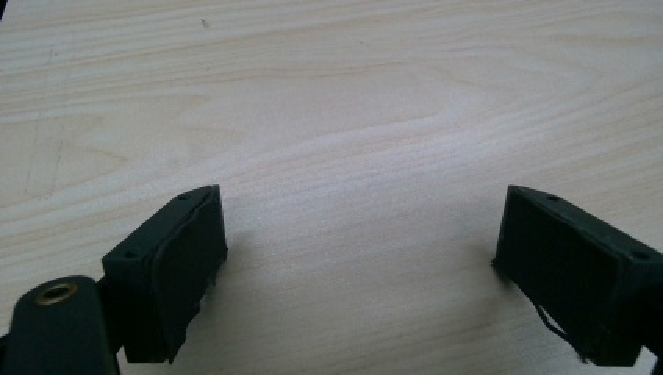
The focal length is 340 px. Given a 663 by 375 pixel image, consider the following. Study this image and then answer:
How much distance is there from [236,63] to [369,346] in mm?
118

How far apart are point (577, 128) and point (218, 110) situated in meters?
0.134

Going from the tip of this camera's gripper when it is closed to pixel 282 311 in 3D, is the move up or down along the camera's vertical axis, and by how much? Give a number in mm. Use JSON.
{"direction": "down", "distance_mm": 28}

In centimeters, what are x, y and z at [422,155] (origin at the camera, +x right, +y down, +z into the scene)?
(3.2, -1.1, 11.9)

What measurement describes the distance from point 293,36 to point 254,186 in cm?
7.4

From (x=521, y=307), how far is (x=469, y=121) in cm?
6.6

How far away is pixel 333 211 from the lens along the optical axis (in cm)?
10.9

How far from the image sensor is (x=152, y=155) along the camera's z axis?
0.394ft

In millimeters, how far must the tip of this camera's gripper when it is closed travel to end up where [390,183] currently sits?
13

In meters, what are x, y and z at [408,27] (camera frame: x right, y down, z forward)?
(0.034, -0.071, 0.150)

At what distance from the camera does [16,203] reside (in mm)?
112

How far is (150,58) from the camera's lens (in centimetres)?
14.2

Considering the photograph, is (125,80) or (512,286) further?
(125,80)

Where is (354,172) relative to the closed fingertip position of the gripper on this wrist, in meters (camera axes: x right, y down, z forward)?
(-0.002, -0.013, 0.003)

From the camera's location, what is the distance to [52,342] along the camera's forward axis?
49 millimetres

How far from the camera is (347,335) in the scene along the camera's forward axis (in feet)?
0.304

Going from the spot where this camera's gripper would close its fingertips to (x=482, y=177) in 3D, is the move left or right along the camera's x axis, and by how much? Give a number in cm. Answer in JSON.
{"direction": "right", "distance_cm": 4.1}

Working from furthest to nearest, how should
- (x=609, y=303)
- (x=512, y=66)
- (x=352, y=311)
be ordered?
(x=512, y=66) > (x=352, y=311) > (x=609, y=303)

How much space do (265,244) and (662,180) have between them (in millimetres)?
133

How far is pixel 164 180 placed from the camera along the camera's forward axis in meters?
0.115

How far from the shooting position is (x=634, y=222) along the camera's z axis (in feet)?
0.350

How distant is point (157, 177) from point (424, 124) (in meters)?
0.097

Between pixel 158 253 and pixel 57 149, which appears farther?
pixel 57 149

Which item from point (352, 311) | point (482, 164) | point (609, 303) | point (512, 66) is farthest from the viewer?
point (512, 66)

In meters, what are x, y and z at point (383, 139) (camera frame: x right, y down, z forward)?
(0.019, -0.017, 0.122)

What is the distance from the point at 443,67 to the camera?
138 mm
